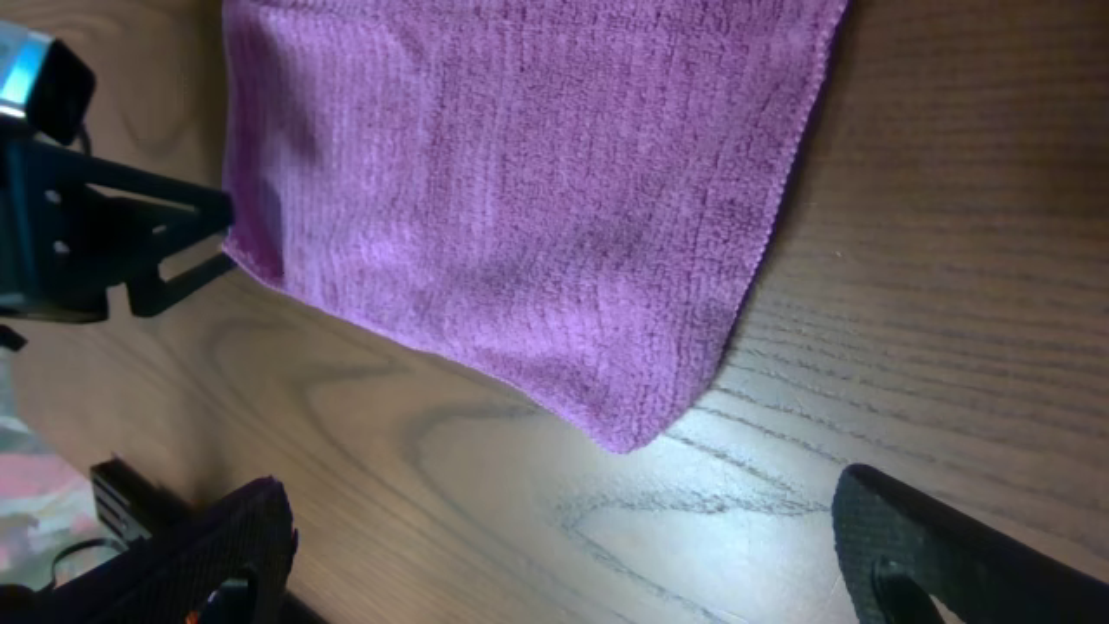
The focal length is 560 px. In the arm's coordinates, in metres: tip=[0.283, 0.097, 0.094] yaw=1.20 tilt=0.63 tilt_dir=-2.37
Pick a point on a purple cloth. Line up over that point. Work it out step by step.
Purple cloth: pixel (510, 158)
Spot straight below the gripper: (734, 366)
Error right in the image ≈ -0.087 m
Error up in the image ≈ 0.070 m
Image right, in the arm's axes = (cos(yaw), sin(yaw)) = (cos(1.20), sin(1.20)) = (0.362, 0.932)
Image up, in the arm's axes = (-sin(yaw), cos(yaw)) = (-0.932, 0.362)
Move = error right × image right + error up × image up = -0.087 × (0.362, 0.932) + 0.070 × (-0.932, 0.362) = (-0.097, -0.056) m
Target = tip + move = (0.283, 0.097) + (-0.097, -0.056) = (0.186, 0.041) m
Distance to move = √((-0.097)² + (-0.056)²) = 0.112 m
Already lined up (within 0.02 m)? 0.112 ≥ 0.02, so no
